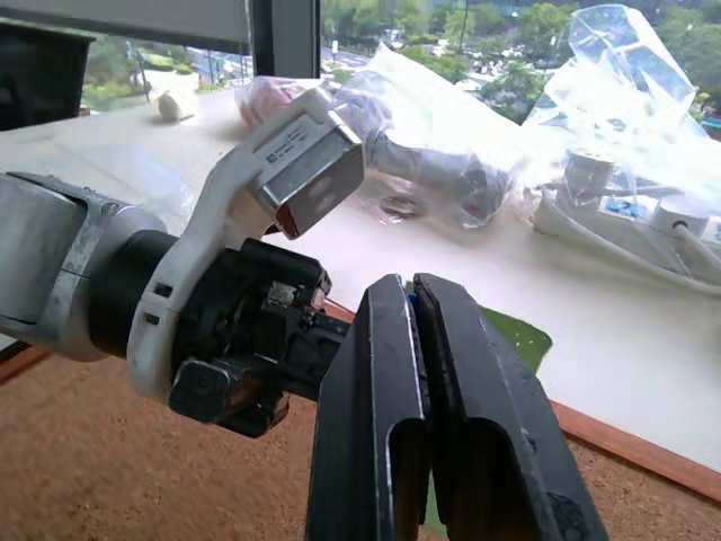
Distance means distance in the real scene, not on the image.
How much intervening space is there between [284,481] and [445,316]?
0.17 m

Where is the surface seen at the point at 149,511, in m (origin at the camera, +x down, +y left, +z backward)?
(0.105, 0.090, -0.191)

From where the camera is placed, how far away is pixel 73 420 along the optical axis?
0.743ft

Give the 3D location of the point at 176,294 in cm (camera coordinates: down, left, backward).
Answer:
(0.7, 5.4, -13.4)

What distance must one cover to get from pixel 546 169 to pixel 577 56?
0.11m

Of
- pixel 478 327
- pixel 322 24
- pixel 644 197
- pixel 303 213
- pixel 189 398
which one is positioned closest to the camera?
pixel 478 327

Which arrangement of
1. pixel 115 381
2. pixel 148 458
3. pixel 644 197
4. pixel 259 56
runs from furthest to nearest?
pixel 259 56
pixel 644 197
pixel 115 381
pixel 148 458

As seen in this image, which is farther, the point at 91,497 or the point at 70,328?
the point at 91,497

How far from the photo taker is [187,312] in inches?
5.40

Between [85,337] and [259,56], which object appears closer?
[85,337]

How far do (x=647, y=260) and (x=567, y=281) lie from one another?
0.190 feet

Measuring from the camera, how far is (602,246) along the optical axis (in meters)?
0.34

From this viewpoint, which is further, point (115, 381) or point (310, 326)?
point (115, 381)

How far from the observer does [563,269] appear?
1.159 ft

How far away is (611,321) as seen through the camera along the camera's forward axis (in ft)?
1.00

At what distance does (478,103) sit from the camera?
440 mm

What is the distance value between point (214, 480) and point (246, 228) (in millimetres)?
126

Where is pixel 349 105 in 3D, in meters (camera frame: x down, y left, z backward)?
(-0.169, 0.005, -0.452)

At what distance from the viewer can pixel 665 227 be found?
0.31 m

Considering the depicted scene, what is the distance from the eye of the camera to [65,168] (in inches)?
17.87

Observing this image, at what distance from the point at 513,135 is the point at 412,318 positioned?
386mm

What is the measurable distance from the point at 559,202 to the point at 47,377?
37.5 centimetres

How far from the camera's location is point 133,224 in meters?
0.15
